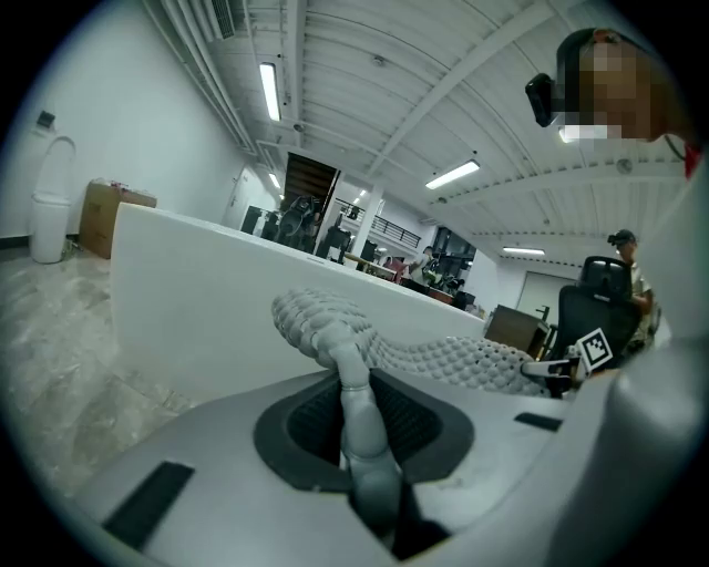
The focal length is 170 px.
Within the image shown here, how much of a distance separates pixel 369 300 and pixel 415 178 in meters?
3.843

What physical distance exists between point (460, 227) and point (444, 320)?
4936mm

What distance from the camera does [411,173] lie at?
2923 millimetres

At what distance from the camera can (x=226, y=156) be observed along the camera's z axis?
264.9 cm

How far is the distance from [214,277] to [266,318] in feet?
0.526

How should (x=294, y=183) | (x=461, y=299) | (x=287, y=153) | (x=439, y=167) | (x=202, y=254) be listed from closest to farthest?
1. (x=202, y=254)
2. (x=439, y=167)
3. (x=287, y=153)
4. (x=294, y=183)
5. (x=461, y=299)

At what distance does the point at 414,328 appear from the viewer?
47.8cm

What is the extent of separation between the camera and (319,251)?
3745 millimetres

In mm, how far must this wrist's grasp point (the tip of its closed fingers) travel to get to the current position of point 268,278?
330

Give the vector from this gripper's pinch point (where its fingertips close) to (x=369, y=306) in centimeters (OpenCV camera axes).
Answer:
(2.6, 0.4, 31.8)

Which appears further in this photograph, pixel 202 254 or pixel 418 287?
pixel 418 287

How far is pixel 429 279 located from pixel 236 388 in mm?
3860

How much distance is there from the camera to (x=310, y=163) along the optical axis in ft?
11.645

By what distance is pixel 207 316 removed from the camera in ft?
1.096

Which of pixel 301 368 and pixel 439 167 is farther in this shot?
pixel 439 167

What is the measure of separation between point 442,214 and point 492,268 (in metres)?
2.786

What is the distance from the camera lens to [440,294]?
14.111ft

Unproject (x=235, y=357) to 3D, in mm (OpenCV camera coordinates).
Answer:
(-326, 198, 371)

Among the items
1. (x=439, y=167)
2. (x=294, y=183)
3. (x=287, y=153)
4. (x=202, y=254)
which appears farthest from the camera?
(x=294, y=183)

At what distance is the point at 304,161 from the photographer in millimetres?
3495

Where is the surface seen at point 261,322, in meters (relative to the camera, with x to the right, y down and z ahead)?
(-0.231, 0.096, 0.373)

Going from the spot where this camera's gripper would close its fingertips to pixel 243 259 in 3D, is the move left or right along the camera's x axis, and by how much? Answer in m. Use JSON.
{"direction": "left", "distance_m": 0.265}

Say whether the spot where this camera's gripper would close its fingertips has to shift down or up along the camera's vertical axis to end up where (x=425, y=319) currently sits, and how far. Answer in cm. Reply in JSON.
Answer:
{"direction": "down", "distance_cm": 5.5}

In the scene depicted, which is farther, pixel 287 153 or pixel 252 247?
pixel 287 153

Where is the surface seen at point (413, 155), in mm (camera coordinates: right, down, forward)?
(1048, -2351, 2517)

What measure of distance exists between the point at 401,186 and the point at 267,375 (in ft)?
14.660

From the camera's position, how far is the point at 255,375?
1.297 feet
